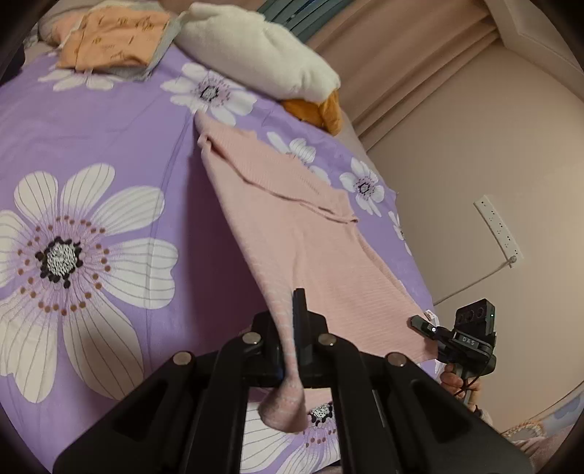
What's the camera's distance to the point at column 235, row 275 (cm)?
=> 23.3 centimeters.
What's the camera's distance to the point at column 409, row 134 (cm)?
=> 133.9 centimeters.
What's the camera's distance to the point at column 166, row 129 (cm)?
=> 28.8 centimeters.
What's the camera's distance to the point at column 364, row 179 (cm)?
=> 74.6 centimeters.
